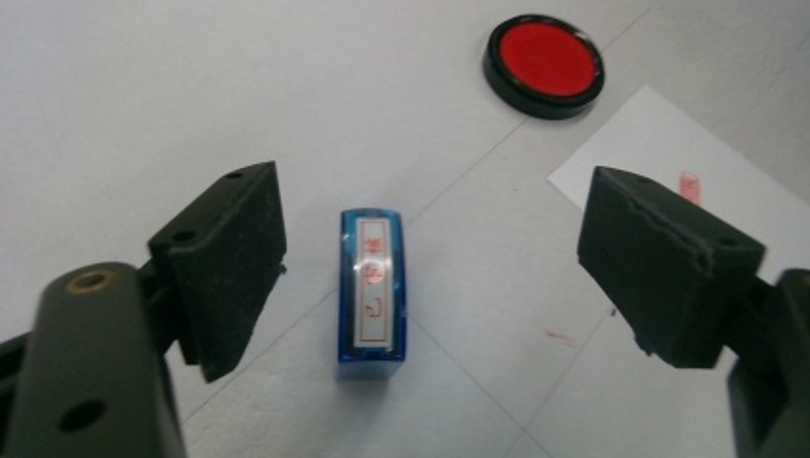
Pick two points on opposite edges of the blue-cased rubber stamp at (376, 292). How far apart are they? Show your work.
Actual span ≈ 2.0 cm
Edge pixels: (341, 292), (404, 292)
Span in the image = 404 - 341 = 63 px
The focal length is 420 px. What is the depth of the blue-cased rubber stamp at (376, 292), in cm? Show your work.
Depth = focal length · actual span / span in the image = 420 · 2.0 / 63 = 13.3 cm
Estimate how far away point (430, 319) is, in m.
0.173
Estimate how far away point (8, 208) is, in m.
0.168
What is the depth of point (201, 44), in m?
0.217
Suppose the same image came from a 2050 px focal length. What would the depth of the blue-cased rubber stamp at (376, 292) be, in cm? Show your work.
Depth = focal length · actual span / span in the image = 2050 · 2.0 / 63 = 65.1 cm
